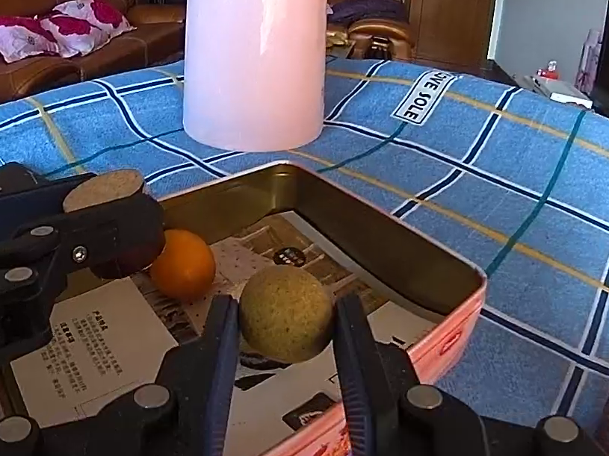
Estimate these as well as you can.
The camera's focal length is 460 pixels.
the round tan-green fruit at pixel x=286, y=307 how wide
2.3 cm
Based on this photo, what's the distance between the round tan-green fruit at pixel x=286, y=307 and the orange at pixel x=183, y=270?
11.9 cm
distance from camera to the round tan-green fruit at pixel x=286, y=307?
10.9 cm
